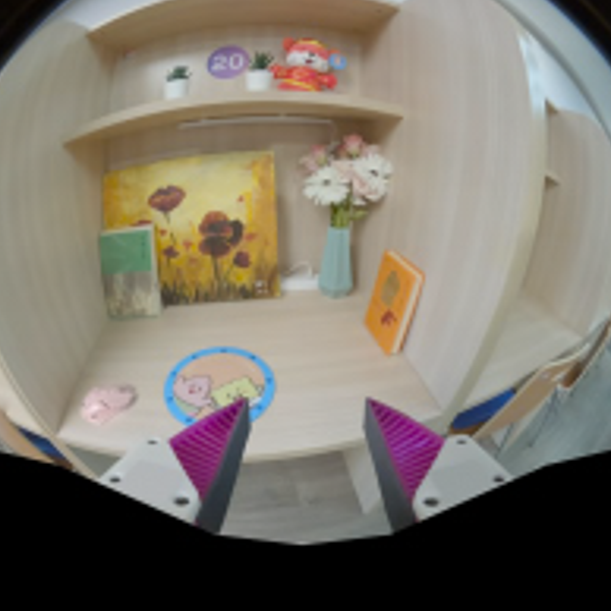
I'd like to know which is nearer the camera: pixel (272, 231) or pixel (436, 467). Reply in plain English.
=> Should be pixel (436, 467).
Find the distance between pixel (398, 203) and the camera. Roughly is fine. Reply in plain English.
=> The camera is 534 mm from pixel (398, 203).
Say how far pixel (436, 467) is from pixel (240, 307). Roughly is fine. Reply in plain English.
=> Roughly 688 mm in a straight line.
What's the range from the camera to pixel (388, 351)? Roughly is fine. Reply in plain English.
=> It's roughly 571 mm from the lens.
